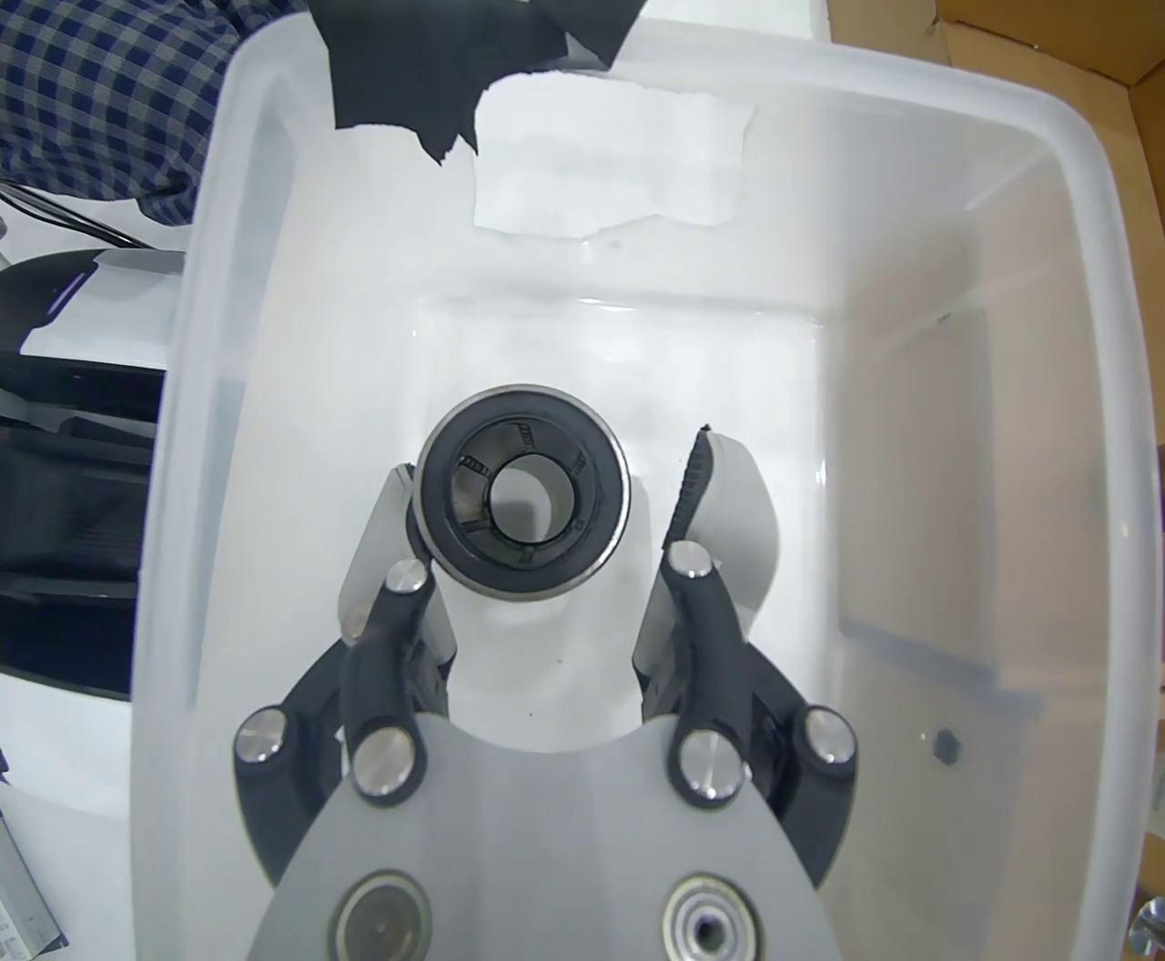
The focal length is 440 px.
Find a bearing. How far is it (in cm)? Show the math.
Pixel: (445, 497)
Edge pixels: (473, 396), (569, 589)
Size in pixels = sqrt((569 - 473)^2 + (589 - 396)^2) = 216 px
Actual size ≈ 5.0 cm
Distance from the camera = focal length * actual size / size in pixels = 440 * 5.0 / 216 = 10.2 cm
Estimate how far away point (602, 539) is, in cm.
9.8
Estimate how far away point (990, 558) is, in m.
0.10
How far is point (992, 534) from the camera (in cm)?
10.4
